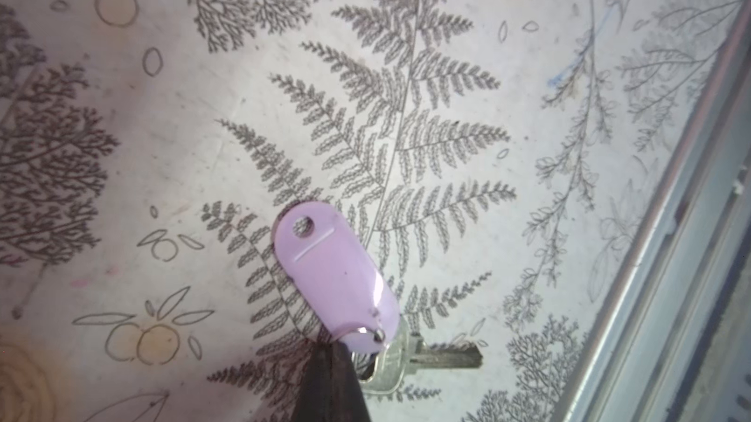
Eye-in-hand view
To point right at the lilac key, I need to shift 0.1 centimetres left and 2.7 centimetres up.
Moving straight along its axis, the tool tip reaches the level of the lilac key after 1.2 centimetres.
